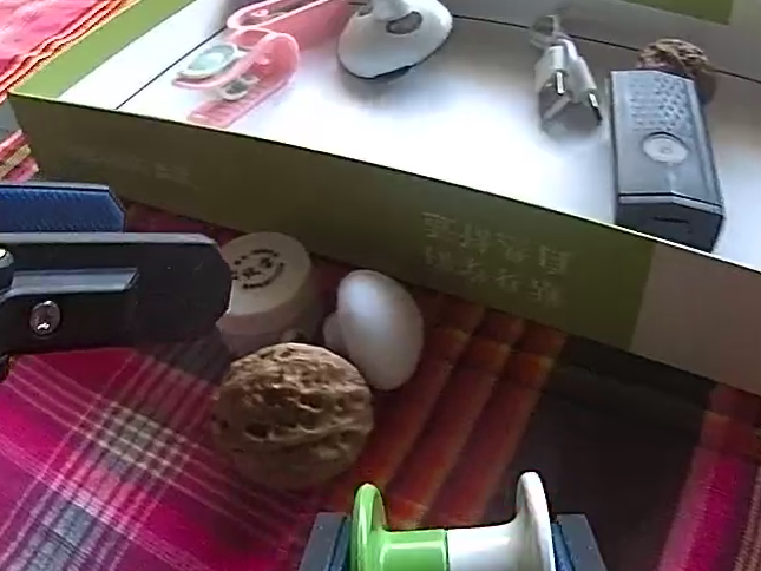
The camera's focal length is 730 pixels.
(1) Would you mind estimating how wide the walnut @ x=294, y=417 is? Use a full sentence.
Solution: For the walnut @ x=294, y=417, the width is 0.030 m.
(2) How much distance lies between the shallow box @ x=491, y=209 and the walnut @ x=294, y=417, point to point? Use a full sentence.
Solution: The shallow box @ x=491, y=209 and the walnut @ x=294, y=417 sit about 0.057 m from each other.
